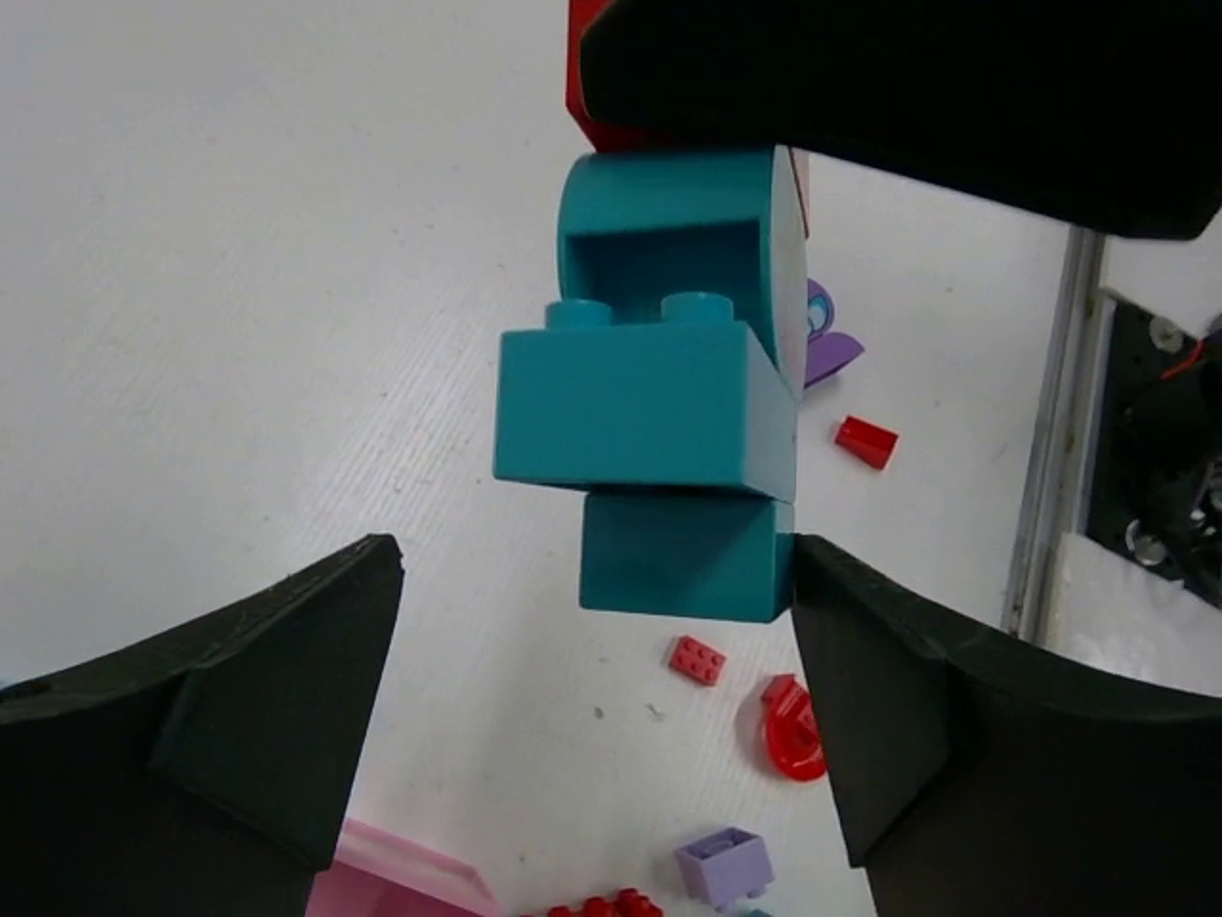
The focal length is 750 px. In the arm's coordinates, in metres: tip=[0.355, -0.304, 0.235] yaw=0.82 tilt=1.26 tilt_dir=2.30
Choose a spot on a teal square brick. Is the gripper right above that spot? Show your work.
Teal square brick: pixel (684, 554)
Going straight down, the gripper lands at: (587, 550)
Error right in the picture ≈ 0.012 m
Error up in the picture ≈ -0.007 m
Picture right, in the arm's axes = (cos(yaw), sin(yaw)) = (cos(0.82), sin(0.82)) = (0.682, 0.731)
Picture up, in the arm's axes = (-sin(yaw), cos(yaw)) = (-0.731, 0.682)
Move = error right · picture right + error up · picture up = 0.012 · (0.682, 0.731) + (-0.007) · (-0.731, 0.682) = (0.013, 0.004) m
New position = tip + move = (0.355, -0.304) + (0.013, 0.004) = (0.368, -0.300) m
Distance to move = √(0.013² + 0.004²) = 0.014 m
Lined up (within 0.02 m)? 0.014 < 0.02, so yes
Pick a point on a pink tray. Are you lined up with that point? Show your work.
Pink tray: pixel (367, 858)
Going straight down, the gripper lands at: (587, 550)
Error right in the picture ≈ -0.041 m
Error up in the picture ≈ -0.071 m
Picture right, in the arm's axes = (cos(yaw), sin(yaw)) = (cos(0.82), sin(0.82)) = (0.682, 0.731)
Picture up, in the arm's axes = (-sin(yaw), cos(yaw)) = (-0.731, 0.682)
Move = error right · picture right + error up · picture up = -0.041 · (0.682, 0.731) + (-0.071) · (-0.731, 0.682) = (0.024, -0.078) m
New position = tip + move = (0.355, -0.304) + (0.024, -0.078) = (0.379, -0.382) m
Distance to move = √(0.024² + (-0.078)²) = 0.082 m
Lined up (within 0.02 m)? 0.082 ≥ 0.02, so no
